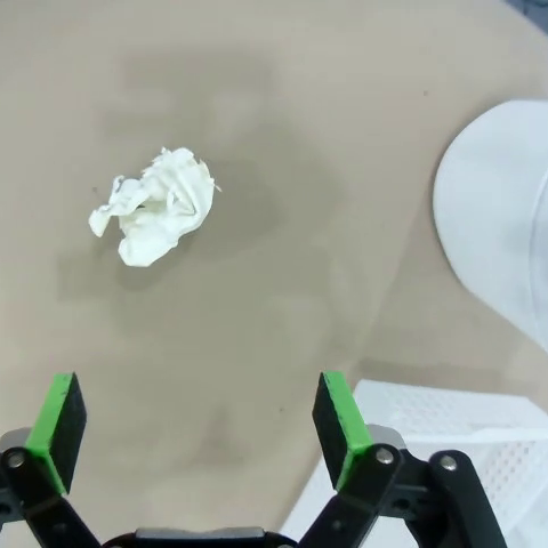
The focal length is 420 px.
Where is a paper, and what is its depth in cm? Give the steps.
Pixel: (161, 206)
Edges: (122, 231), (204, 163)
Size in pixels = sqrt((204 - 122)^2 + (231 - 163)^2) = 107 px
Real size ≈ 5.2 cm
Distance = focal length * real size / size in pixels = 420 * 5.2 / 107 = 20.4 cm
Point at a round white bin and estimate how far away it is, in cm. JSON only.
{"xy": [518, 177], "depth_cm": 16.0}
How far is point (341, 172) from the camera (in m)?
0.220
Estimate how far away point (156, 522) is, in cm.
31.1
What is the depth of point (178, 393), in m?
0.262
